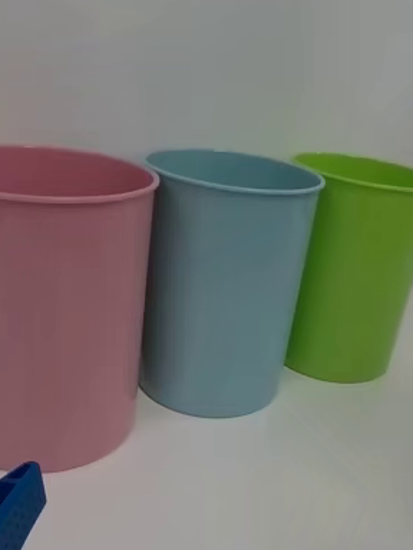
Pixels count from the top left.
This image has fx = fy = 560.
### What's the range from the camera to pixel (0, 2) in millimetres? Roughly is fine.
approx. 472 mm

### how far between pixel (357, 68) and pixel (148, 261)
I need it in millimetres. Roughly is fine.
approx. 381 mm

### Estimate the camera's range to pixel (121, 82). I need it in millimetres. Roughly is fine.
approx. 540 mm

